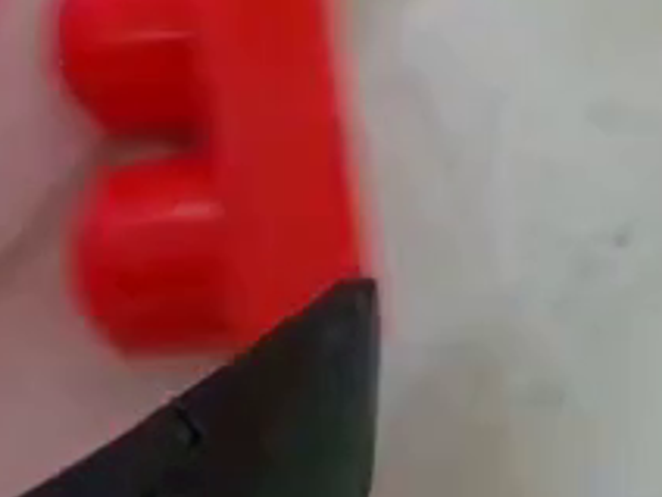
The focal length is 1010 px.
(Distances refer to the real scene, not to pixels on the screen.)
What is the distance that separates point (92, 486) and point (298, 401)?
0.054ft

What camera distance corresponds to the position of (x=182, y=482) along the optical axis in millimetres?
66

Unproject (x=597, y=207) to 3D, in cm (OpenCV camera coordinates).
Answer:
(4.5, -0.7, 16.6)

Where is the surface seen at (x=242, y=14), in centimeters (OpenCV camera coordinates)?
(-1.1, -3.0, 13.1)

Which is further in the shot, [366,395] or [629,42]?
[629,42]

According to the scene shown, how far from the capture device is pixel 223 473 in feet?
0.221

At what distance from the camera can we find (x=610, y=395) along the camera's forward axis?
16.2cm

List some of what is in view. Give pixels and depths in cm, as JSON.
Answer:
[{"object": "red brick", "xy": [210, 114], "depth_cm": 13.0}]

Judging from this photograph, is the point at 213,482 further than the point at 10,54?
No

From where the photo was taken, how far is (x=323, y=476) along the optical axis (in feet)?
0.268

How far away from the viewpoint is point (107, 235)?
0.437ft

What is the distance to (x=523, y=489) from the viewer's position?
0.159 m

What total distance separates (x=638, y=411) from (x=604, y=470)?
0.011m

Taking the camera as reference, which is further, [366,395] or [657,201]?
[657,201]

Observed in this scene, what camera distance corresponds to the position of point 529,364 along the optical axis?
0.530 ft

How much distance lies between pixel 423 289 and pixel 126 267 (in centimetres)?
4.9

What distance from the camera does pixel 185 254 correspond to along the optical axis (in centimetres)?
13.2

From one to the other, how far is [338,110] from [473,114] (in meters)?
0.043
